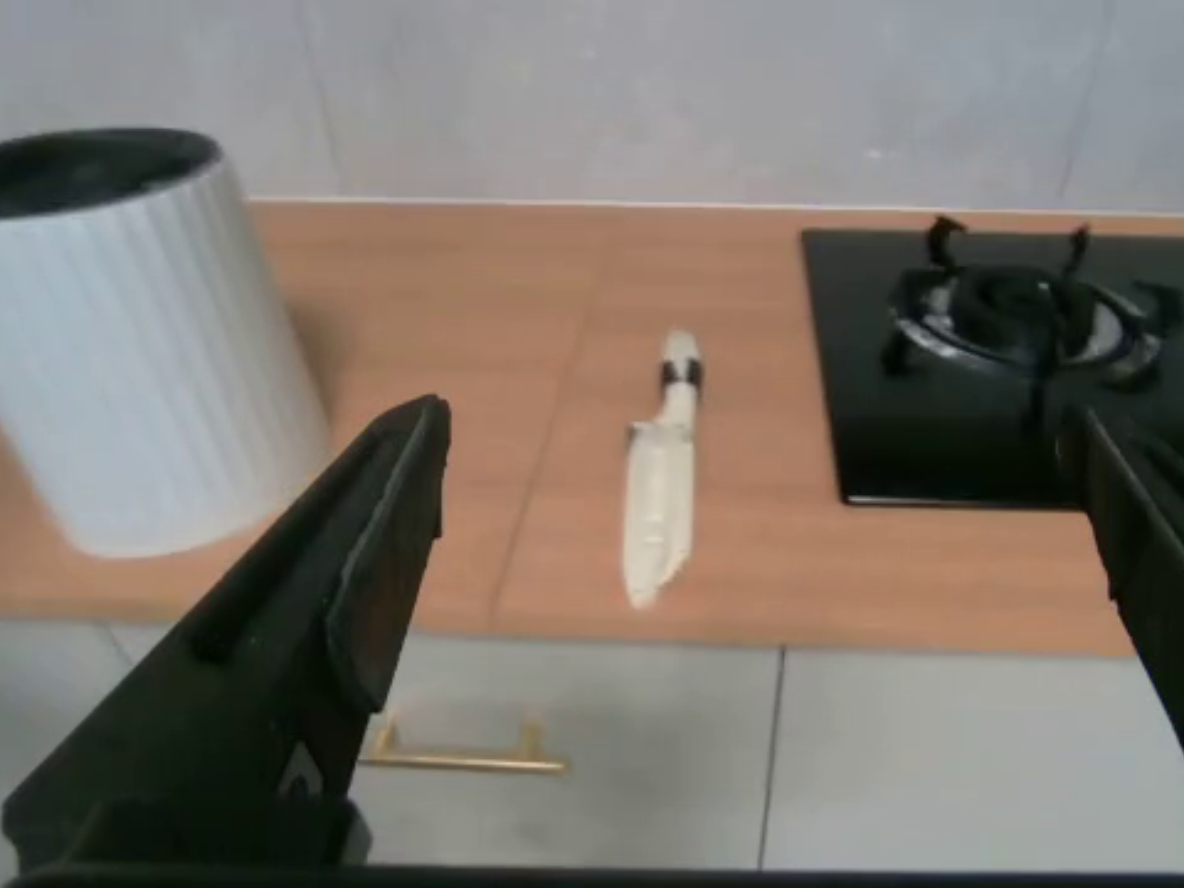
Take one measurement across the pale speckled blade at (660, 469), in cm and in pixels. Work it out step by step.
Real size ≈ 4.1 cm
Edge pixels: (627, 468), (694, 471)
Size in pixels = √((694 - 627)² + (471 - 468)²) = 67 px
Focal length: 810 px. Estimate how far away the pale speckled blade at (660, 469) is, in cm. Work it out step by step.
Depth = focal length × real size / size in pixels = 810 × 4.1 / 67 = 49.6 cm
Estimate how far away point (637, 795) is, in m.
0.569
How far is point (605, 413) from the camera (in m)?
0.568
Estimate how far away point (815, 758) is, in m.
0.529
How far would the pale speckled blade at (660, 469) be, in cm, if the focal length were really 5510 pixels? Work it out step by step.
Depth = focal length × real size / size in pixels = 5510 × 4.1 / 67 = 337.2 cm
